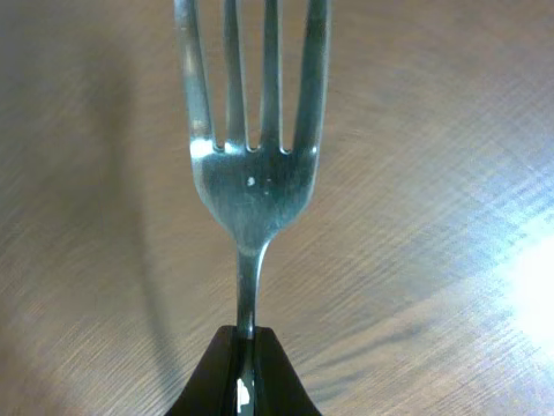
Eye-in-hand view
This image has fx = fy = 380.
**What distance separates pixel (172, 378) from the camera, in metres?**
0.191

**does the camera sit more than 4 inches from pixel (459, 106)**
Yes.

